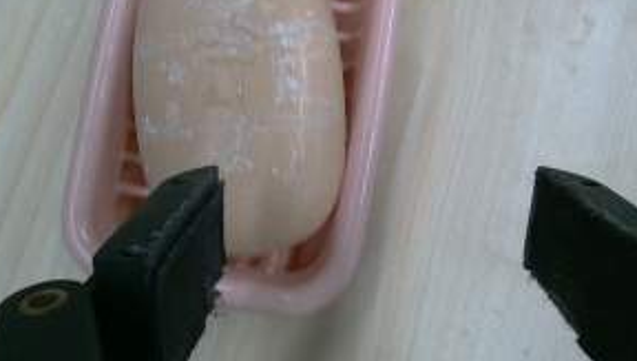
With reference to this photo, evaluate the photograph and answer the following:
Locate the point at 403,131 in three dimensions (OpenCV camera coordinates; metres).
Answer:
(0.030, -0.017, 0.166)

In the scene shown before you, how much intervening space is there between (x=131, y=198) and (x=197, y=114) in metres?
0.04

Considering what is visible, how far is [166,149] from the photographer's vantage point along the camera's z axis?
12.6 centimetres

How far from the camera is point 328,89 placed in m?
0.13

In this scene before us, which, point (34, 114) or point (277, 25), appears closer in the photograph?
point (277, 25)

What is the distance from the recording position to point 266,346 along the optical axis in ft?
0.54

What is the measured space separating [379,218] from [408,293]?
27 mm

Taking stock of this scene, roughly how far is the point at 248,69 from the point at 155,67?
0.03 metres

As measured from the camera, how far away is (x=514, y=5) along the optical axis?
16.7 centimetres

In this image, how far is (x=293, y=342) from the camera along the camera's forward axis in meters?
0.16

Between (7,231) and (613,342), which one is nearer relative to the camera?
(613,342)

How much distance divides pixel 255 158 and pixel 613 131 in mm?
126

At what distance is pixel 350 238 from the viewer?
0.437ft

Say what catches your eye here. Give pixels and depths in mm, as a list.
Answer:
- pink soap dish (372, 111): 135 mm

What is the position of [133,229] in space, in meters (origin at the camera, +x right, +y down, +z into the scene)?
(-0.028, 0.007, 0.074)

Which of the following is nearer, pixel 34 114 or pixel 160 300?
pixel 160 300

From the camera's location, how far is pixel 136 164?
6.01 inches

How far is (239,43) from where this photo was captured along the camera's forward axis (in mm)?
124
